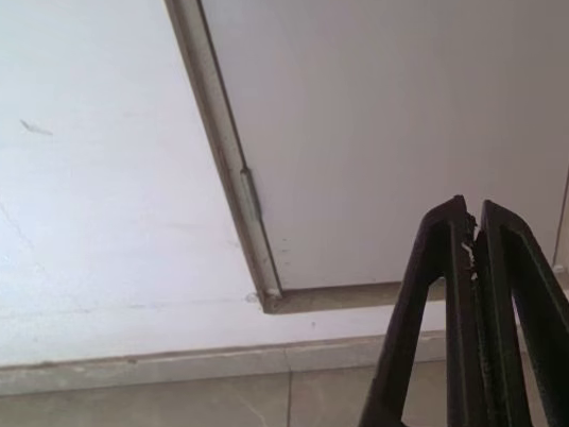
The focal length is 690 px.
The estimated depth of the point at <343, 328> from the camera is 1317 millimeters.
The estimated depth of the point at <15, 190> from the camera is 1118 millimeters.
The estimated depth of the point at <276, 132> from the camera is 1034 millimeters.
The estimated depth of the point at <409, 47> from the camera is 917 millimeters.
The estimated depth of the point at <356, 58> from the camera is 935 millimeters.
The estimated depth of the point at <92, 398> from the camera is 1458 millimeters.
